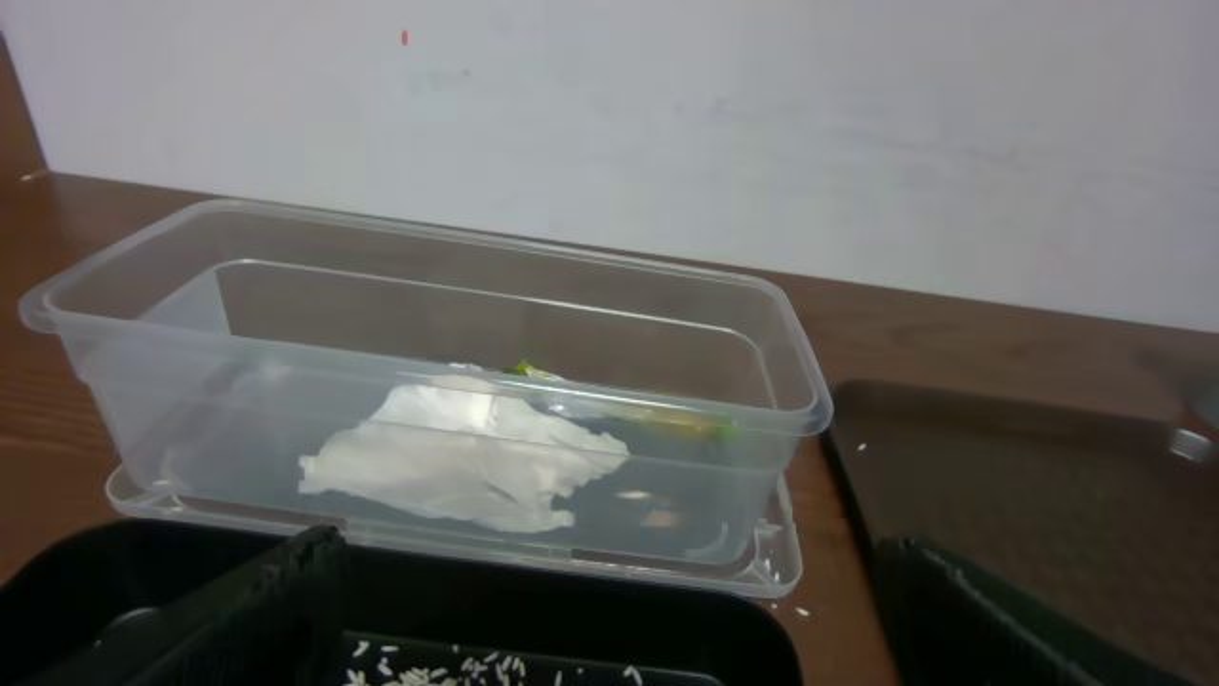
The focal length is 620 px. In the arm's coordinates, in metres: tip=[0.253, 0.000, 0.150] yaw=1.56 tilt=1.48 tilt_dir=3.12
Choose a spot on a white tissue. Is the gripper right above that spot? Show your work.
White tissue: at (459, 456)
Where the gripper would land: below the image
Error right in the image ≈ -0.050 m
Error up in the image ≈ 0.137 m
Image right, in the arm's axes = (cos(yaw), sin(yaw)) = (cos(1.56), sin(1.56)) = (0.011, 1.000)
Image up, in the arm's axes = (-sin(yaw), cos(yaw)) = (-1.000, 0.011)
Move = error right * image right + error up * image up = -0.050 * (0.011, 1.000) + 0.137 * (-1.000, 0.011) = (-0.138, -0.048) m
Target = tip + move = (0.253, 0.000) + (-0.138, -0.048) = (0.115, -0.048) m
Distance to move = sqrt((-0.138)^2 + (-0.048)^2) = 0.146 m
Lined up (within 0.02 m)? 0.146 >= 0.02, so no
